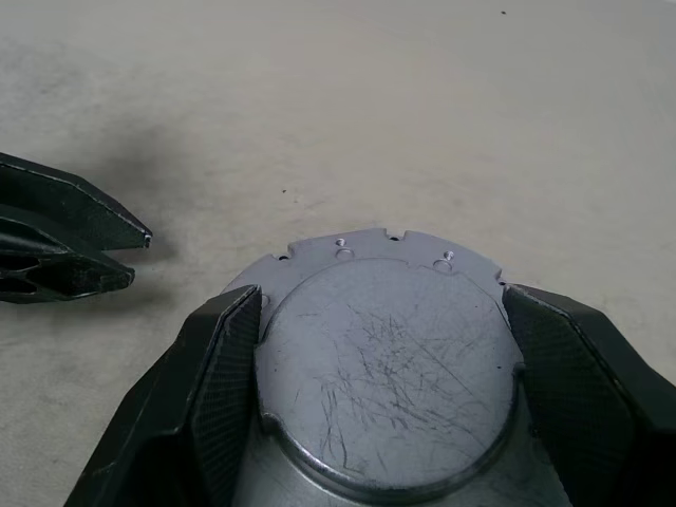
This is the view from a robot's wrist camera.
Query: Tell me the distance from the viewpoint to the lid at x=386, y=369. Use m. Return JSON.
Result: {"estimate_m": 0.087}
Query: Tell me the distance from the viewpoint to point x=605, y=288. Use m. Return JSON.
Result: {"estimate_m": 0.136}
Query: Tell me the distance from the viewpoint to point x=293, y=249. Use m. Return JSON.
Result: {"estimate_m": 0.115}
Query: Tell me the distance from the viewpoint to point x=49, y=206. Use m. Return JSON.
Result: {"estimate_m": 0.132}
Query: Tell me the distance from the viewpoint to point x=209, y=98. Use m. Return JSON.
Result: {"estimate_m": 0.209}
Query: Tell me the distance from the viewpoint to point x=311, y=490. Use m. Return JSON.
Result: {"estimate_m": 0.075}
